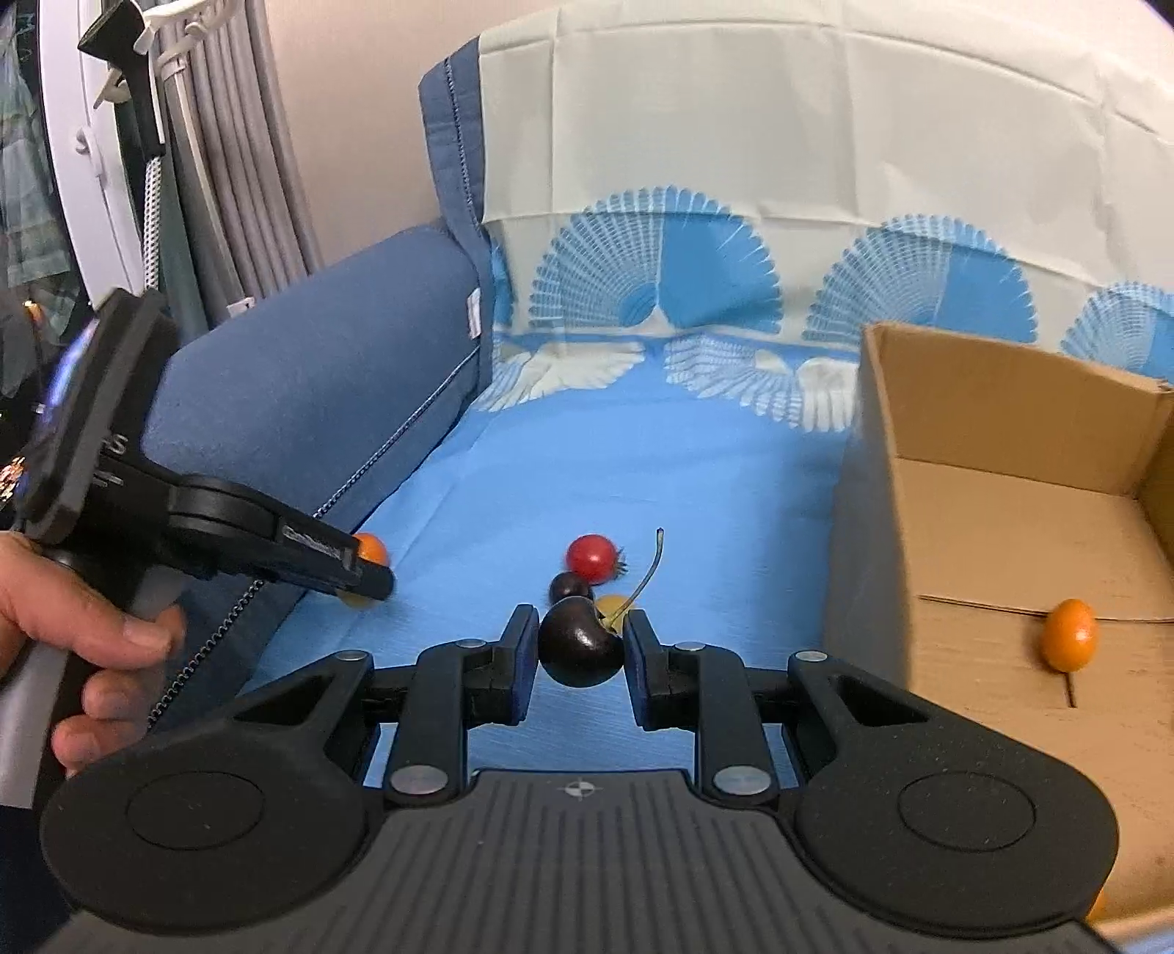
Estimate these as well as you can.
Q: Give me the depth of the blue armrest @ column 340, row 382. (in inches) Round it. Return JSON.
A: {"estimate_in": 16}
Q: For this image, determine the depth of the dark cherry @ column 580, row 654. (in inches) Round it. Return JSON.
A: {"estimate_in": 5}
Q: Planning a pinch grasp: is the tomato @ column 593, row 555 narrower than the 2 in finger gap? Return JSON.
A: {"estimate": true}
Q: Tell me the distance from the camera to the cardboard box @ column 1009, row 478. (in inches) Round it. Return JSON.
A: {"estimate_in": 13}
